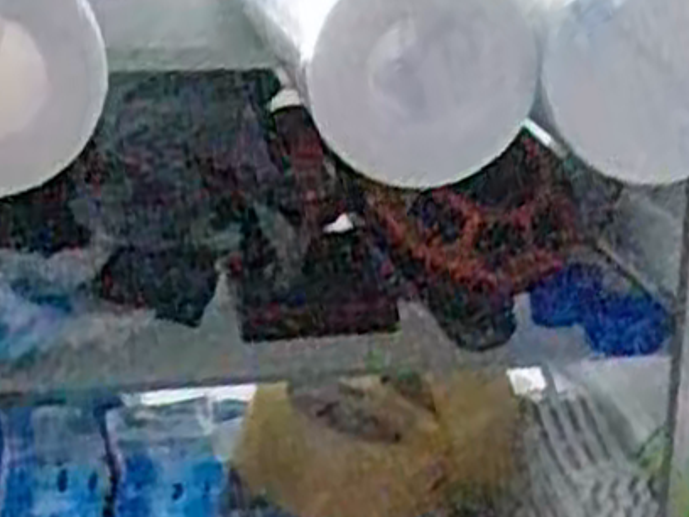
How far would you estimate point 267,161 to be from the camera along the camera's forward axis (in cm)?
54.4

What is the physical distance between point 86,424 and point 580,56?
40.8cm

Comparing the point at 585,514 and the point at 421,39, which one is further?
the point at 585,514

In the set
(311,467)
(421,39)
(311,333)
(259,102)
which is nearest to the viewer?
(421,39)

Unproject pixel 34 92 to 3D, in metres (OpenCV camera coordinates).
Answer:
(-0.075, -0.040, 0.329)

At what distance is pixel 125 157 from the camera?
607mm

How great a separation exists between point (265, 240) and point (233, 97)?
0.096 meters

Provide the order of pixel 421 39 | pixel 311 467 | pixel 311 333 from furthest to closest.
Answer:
pixel 311 467, pixel 311 333, pixel 421 39

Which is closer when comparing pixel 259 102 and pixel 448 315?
pixel 259 102

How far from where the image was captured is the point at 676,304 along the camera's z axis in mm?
657

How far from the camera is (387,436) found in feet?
2.403

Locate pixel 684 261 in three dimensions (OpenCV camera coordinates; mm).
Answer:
(164, 1, 647)

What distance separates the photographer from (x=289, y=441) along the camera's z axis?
0.732 m

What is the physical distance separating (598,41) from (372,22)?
0.200 ft

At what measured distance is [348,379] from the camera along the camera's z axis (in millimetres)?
695

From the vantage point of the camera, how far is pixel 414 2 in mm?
336

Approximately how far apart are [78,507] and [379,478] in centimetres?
18.9

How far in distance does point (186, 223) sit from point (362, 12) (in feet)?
0.955

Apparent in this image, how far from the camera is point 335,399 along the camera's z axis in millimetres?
706

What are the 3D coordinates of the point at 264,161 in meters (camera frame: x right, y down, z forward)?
(-0.032, -0.039, 0.543)

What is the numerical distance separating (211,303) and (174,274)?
23 mm

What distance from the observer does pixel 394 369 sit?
2.276 feet
